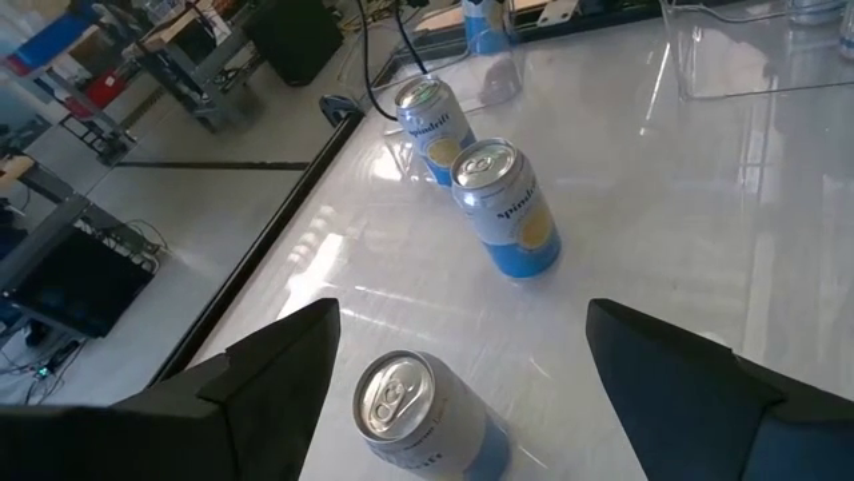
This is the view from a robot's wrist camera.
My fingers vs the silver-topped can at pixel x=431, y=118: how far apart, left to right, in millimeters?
I'd say 10 mm to the left.
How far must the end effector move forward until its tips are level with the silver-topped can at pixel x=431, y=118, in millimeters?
About 369 mm, forward only.
